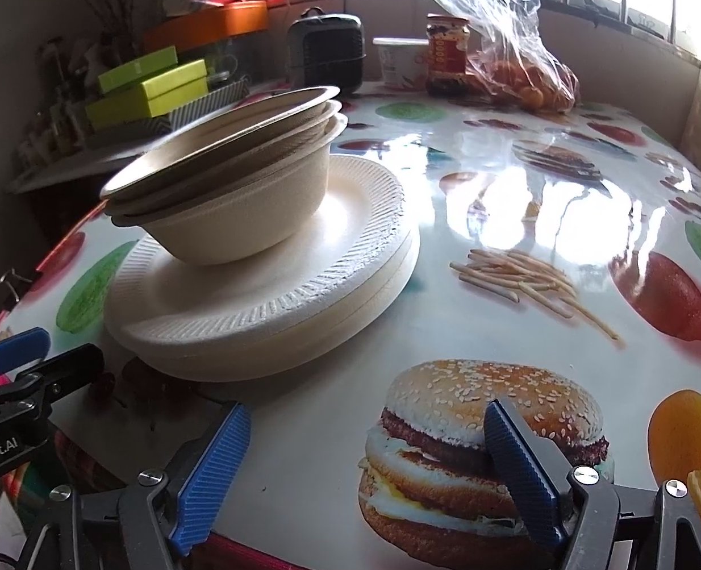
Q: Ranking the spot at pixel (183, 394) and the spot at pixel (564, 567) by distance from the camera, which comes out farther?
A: The spot at pixel (183, 394).
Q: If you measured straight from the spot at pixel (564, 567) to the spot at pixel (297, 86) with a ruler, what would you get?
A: Roughly 554 mm.
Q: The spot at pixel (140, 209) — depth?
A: Roughly 116 mm.
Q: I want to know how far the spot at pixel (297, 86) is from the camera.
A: Roughly 457 mm.
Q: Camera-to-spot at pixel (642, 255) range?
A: Roughly 177 mm.
